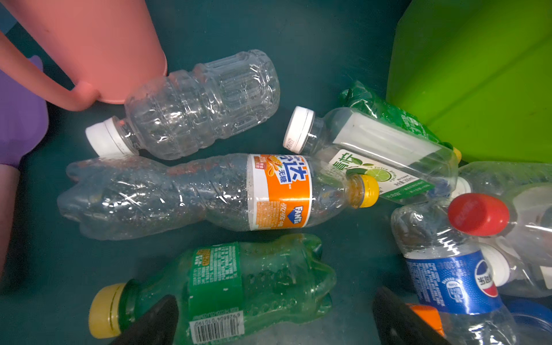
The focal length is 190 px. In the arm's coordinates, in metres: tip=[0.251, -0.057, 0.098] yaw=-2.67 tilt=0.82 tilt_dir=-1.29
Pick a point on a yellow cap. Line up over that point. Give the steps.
Yellow cap: pixel (106, 311)
Where the gripper would land: (260, 290)
Error right in the image ~ -0.094 m
Error up in the image ~ -0.010 m
Image right, in the arm's axes = (cos(yaw), sin(yaw)) = (cos(-2.67), sin(-2.67)) = (-0.891, -0.454)
Image up, in the arm's axes = (-sin(yaw), cos(yaw)) = (0.454, -0.891)
Move = error right * image right + error up * image up = -0.094 * (-0.891, -0.454) + (-0.010) * (0.454, -0.891) = (0.079, 0.052) m
Target = tip + move = (0.251, -0.057) + (0.079, 0.052) = (0.330, -0.005) m
Length of the move = sqrt(0.079**2 + 0.052**2) = 0.095 m
Lined up before the move (within 0.02 m)? 0.095 >= 0.02, so no
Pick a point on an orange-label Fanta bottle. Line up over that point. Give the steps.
Orange-label Fanta bottle: pixel (209, 194)
Where the gripper would land: (260, 290)
Error right in the image ~ -0.037 m
Error up in the image ~ 0.059 m
Image right, in the arm's axes = (cos(yaw), sin(yaw)) = (cos(-2.67), sin(-2.67)) = (-0.891, -0.454)
Image up, in the arm's axes = (-sin(yaw), cos(yaw)) = (0.454, -0.891)
Move = error right * image right + error up * image up = -0.037 * (-0.891, -0.454) + 0.059 * (0.454, -0.891) = (0.060, -0.036) m
Target = tip + move = (0.251, -0.057) + (0.060, -0.036) = (0.311, -0.093) m
Length of the move = sqrt(0.060**2 + (-0.036)**2) = 0.070 m
Lined up before the move (within 0.02 m)? 0.070 >= 0.02, so no
